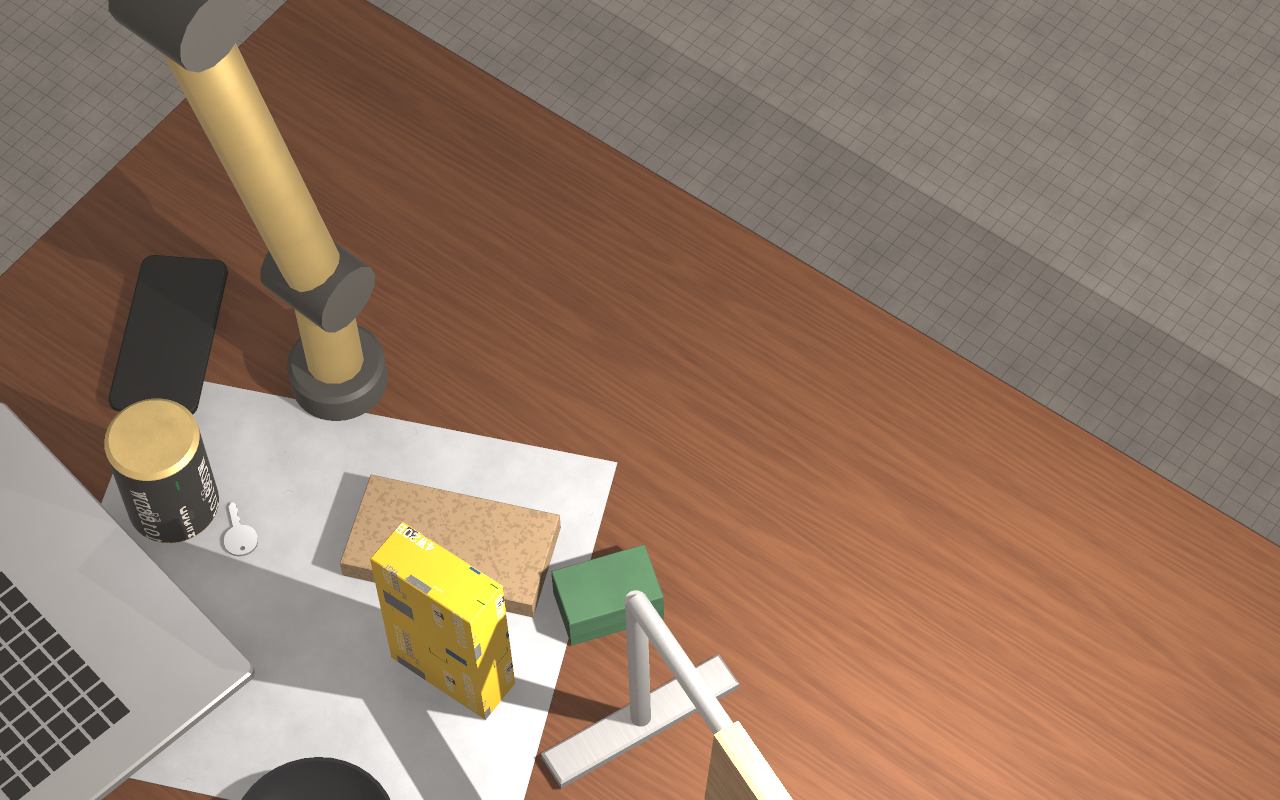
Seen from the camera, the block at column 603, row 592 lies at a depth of 2.12 metres.
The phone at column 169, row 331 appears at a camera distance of 2.29 metres.
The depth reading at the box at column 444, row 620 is 2.00 metres.
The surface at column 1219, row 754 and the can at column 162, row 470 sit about 0.84 metres from each other.
